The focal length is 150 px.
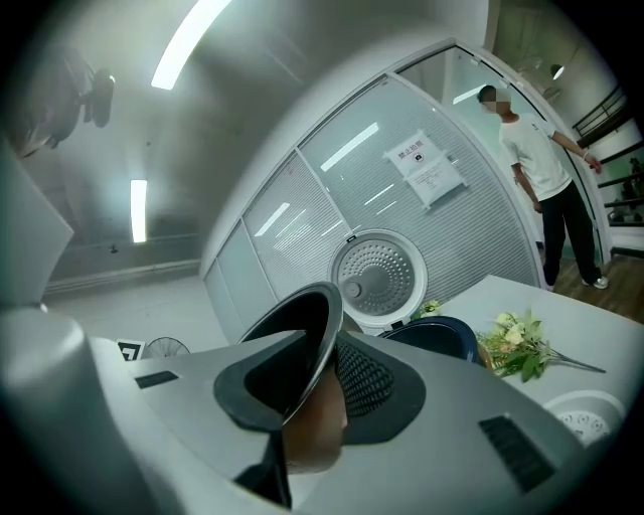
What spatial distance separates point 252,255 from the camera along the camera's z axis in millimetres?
1786

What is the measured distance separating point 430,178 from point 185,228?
12.494 feet

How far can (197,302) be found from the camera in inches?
104.98

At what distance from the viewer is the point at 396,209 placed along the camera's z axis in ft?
3.092

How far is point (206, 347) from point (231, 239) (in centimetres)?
229.7

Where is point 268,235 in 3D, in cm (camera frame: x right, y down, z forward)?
(-56.0, -22.7, 159.9)

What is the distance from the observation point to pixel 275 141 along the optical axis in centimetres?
140.4

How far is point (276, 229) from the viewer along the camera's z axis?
1525mm

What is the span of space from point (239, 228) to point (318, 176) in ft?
4.199

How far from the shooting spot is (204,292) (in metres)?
2.856

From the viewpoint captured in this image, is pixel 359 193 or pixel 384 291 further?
pixel 359 193

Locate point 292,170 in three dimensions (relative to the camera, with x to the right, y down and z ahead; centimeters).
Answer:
(-26.5, -83.6, 134.7)

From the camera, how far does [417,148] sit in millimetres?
790

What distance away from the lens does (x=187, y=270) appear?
2825 mm

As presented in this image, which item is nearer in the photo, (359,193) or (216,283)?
(359,193)

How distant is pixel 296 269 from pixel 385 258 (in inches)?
44.68
